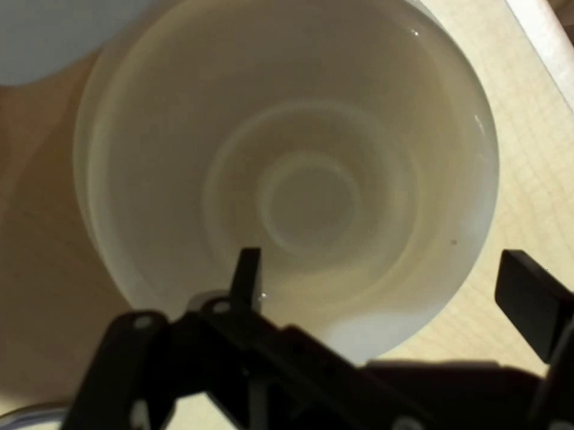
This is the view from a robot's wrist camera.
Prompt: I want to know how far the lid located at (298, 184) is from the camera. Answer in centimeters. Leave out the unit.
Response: 22.1

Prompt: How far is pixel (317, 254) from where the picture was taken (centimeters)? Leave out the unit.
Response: 22.7

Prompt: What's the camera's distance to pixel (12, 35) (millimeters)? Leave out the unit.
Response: 114

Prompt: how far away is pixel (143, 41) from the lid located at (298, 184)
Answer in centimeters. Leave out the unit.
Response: 9.4

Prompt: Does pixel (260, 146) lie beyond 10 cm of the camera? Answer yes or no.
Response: yes

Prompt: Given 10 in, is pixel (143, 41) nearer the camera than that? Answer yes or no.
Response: yes

